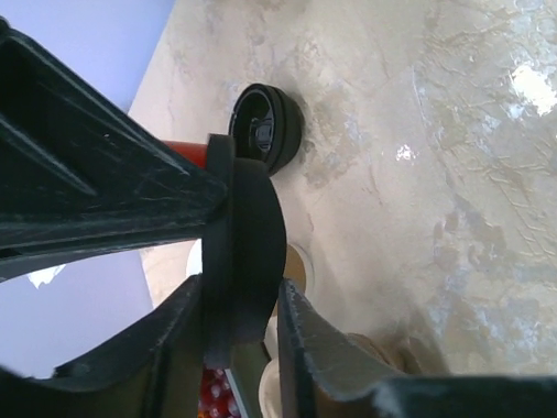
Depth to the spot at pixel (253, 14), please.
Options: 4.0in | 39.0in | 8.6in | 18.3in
18.3in

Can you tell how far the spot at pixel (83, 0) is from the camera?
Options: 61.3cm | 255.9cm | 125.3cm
61.3cm

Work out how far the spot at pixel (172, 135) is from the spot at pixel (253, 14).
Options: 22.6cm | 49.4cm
22.6cm

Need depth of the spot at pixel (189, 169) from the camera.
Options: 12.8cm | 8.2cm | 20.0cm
12.8cm

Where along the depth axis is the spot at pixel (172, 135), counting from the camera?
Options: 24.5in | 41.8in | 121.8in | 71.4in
24.5in

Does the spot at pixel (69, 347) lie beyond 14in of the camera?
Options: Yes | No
Yes

